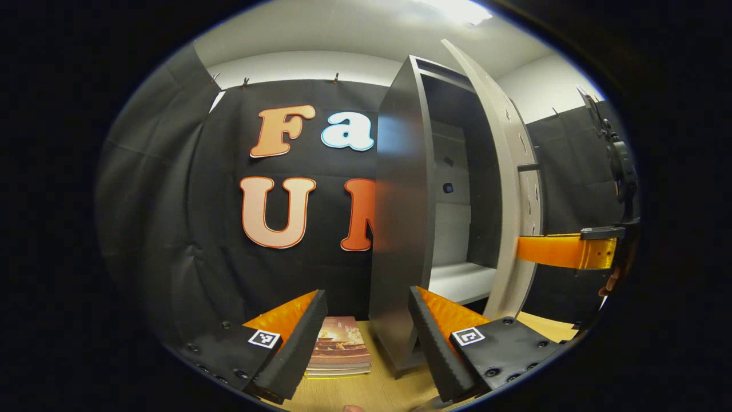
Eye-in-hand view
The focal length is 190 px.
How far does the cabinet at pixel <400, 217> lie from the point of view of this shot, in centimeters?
35.8 cm
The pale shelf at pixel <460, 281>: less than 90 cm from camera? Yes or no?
yes
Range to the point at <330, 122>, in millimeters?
724 mm
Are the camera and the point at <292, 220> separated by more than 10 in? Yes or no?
yes
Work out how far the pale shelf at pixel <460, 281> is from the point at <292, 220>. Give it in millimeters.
606 mm
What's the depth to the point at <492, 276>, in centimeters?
39.7 cm
